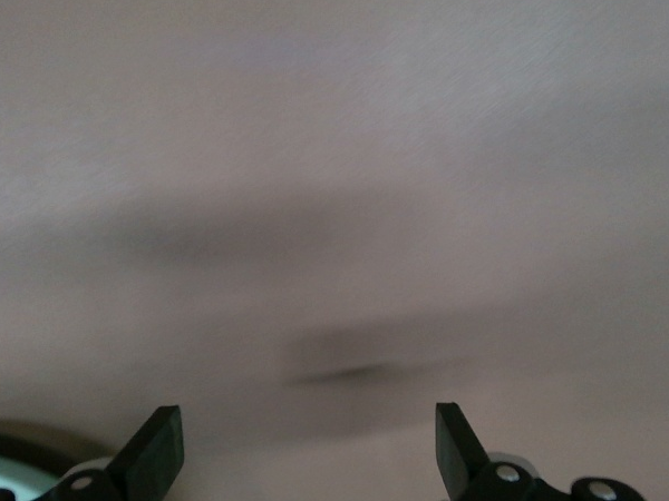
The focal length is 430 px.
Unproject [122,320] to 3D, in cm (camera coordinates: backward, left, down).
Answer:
(-19.4, 9.6, 3.1)

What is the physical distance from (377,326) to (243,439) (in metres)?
0.085

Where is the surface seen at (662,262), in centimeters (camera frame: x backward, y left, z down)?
(-18.3, -14.2, 0.5)

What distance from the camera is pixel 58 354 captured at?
198 millimetres

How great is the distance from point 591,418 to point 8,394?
0.275 meters

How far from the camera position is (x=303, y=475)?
0.684ft

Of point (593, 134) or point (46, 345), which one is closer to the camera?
point (593, 134)

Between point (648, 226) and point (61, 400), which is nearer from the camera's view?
point (648, 226)

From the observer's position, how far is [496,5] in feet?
0.540

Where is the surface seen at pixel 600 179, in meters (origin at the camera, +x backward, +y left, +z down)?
(-0.177, -0.110, -0.029)

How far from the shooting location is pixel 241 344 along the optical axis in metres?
0.195

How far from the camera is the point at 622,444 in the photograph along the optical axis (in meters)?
0.202

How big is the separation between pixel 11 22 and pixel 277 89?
0.350 feet

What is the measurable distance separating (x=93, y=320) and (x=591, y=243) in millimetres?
222

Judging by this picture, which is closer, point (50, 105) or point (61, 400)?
point (50, 105)

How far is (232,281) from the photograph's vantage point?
189 mm

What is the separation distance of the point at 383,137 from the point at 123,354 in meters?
0.151

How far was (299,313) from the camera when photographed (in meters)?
0.191

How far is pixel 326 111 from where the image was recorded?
0.571ft

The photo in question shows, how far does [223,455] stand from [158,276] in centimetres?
9.3

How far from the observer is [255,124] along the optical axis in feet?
0.576
